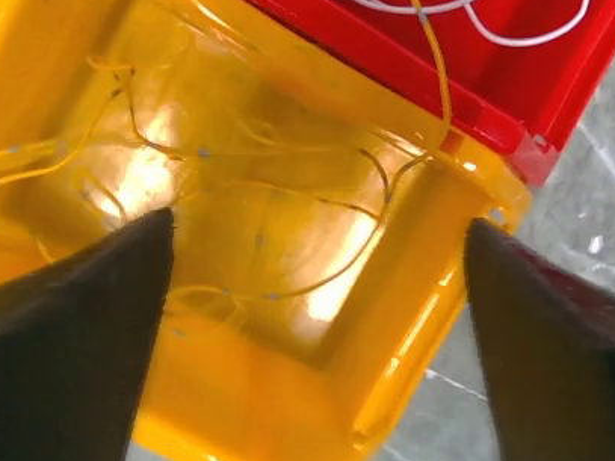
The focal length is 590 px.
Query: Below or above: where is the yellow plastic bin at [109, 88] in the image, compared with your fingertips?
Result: above
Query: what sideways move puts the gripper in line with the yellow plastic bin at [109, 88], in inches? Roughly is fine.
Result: left 3
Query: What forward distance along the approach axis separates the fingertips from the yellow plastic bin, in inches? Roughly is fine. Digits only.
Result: 3
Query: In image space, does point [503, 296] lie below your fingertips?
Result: yes
